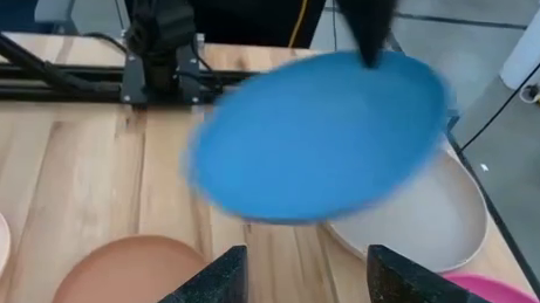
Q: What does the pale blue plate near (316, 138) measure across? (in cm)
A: 19.9 cm
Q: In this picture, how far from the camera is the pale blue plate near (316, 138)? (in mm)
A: 317 mm
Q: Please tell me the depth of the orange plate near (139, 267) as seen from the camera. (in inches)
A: 18.3 in
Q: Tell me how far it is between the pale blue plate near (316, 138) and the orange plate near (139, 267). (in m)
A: 0.285 m
